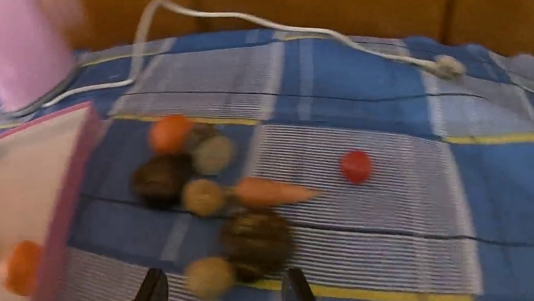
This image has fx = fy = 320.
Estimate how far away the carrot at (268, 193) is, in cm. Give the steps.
Actual size ≈ 6.0 cm
Endpoints: (232, 191), (316, 196)
Size in pixels = √((316 - 232)² + (196 - 191)²) = 84 px
Depth = focal length × actual size / size in pixels = 320 × 6.0 / 84 = 22.9 cm
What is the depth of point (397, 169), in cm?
22.4
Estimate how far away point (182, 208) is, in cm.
23.6
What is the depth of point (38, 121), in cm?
32.0
